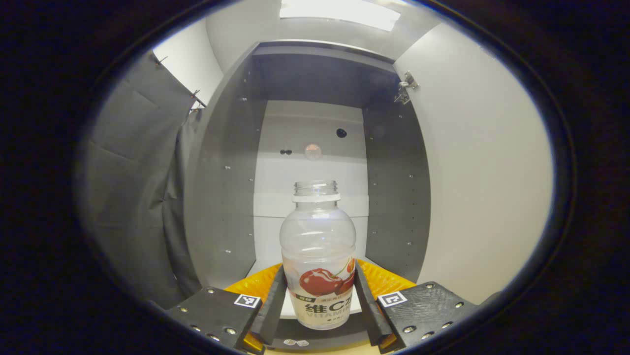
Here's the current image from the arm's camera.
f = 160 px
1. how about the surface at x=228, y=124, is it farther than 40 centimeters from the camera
no
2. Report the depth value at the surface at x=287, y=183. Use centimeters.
46.5 centimeters or so.
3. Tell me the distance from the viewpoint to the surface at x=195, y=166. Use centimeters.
It's about 14.7 centimeters away.
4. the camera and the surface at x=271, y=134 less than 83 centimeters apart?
yes
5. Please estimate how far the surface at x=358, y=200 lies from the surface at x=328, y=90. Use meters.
Just about 0.420 meters.
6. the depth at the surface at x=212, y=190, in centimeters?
Estimated at 19.3 centimeters.
